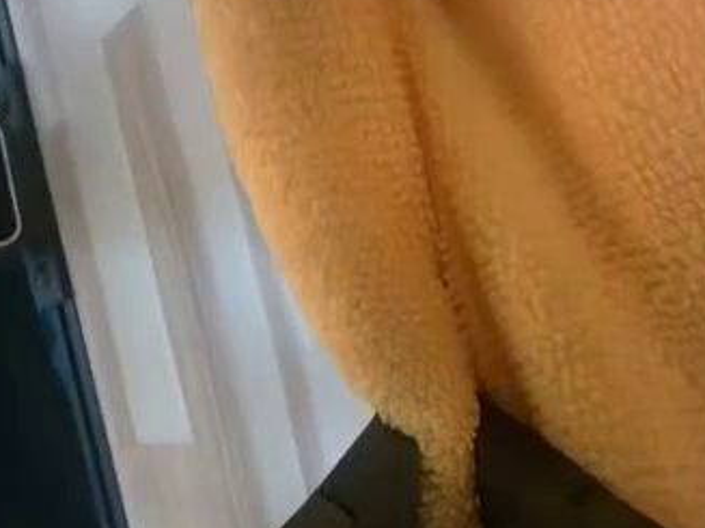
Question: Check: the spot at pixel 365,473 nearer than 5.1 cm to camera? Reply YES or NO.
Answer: NO.

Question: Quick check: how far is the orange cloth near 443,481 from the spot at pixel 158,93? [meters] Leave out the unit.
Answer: 0.126

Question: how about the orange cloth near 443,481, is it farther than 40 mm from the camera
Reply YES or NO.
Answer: YES.

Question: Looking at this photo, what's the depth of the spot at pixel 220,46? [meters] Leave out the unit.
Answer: 0.103

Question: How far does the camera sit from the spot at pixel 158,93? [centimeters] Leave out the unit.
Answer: 17.5

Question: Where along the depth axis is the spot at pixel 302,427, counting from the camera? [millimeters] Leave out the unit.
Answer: 154

